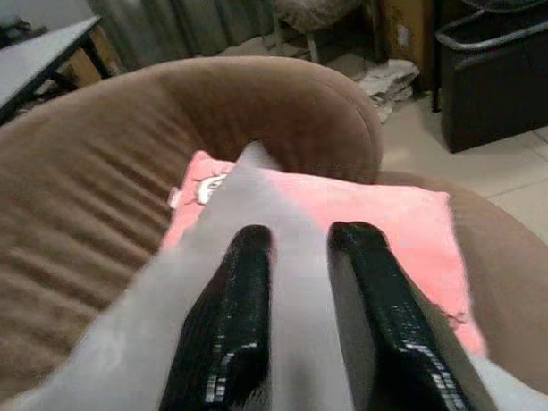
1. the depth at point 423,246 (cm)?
The depth is 42.3cm.
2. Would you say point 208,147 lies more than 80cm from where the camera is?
no
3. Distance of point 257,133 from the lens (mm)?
Estimated at 608mm.
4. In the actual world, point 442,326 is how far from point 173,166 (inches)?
Straight line: 21.0in.
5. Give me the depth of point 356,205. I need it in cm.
I'd say 46.1cm.
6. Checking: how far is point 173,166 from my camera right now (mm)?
Its depth is about 558mm.
